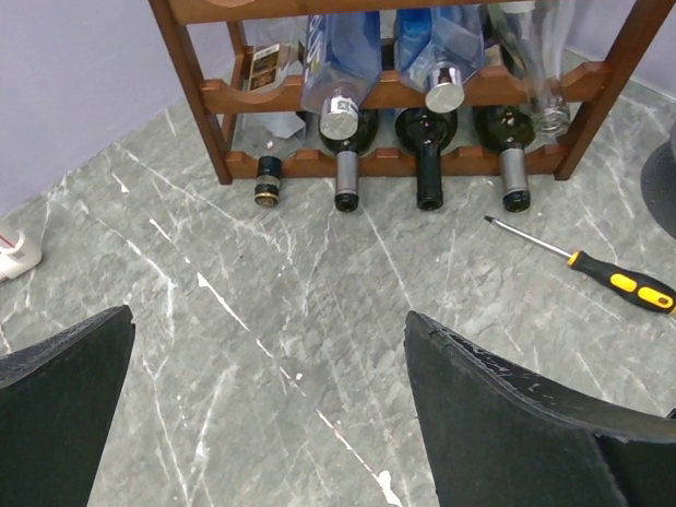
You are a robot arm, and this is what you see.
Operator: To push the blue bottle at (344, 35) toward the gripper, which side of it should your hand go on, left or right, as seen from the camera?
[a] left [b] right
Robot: b
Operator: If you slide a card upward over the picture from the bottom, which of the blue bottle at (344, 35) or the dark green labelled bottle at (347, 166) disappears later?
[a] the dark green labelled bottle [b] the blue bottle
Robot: b
